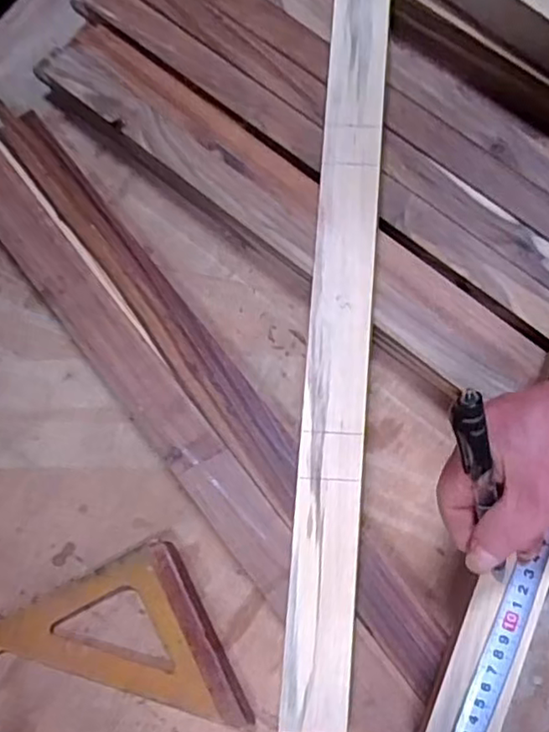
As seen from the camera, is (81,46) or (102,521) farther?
(81,46)

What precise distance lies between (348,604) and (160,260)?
1.046 ft

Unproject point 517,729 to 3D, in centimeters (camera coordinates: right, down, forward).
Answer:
(16.9, 25.4, 40.0)

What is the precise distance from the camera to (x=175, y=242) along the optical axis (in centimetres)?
56.0

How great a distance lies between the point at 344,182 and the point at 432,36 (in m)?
0.201

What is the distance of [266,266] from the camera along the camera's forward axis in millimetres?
542

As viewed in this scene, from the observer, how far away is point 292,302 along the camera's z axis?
529 millimetres

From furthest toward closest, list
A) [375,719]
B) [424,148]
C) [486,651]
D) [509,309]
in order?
[424,148] → [509,309] → [375,719] → [486,651]

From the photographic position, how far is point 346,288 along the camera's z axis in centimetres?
43.6

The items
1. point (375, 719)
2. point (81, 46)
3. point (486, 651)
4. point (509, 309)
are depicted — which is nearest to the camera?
point (486, 651)

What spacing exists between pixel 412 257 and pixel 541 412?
21.9 cm

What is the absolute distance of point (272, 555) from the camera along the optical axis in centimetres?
42.9

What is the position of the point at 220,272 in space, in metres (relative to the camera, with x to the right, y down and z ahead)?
(-0.038, -0.069, 0.548)

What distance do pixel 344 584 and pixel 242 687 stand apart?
0.124m

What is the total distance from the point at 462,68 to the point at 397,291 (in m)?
0.222

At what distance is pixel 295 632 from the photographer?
1.229ft

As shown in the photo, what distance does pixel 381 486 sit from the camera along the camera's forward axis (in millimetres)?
464

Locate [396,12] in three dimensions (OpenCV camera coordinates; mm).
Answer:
(108, -288, 577)

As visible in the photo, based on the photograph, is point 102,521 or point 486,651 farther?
point 102,521

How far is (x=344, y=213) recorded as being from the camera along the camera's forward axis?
0.450m

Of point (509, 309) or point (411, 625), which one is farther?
point (509, 309)

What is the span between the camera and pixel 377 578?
41.4 cm

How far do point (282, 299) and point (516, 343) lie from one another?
187mm
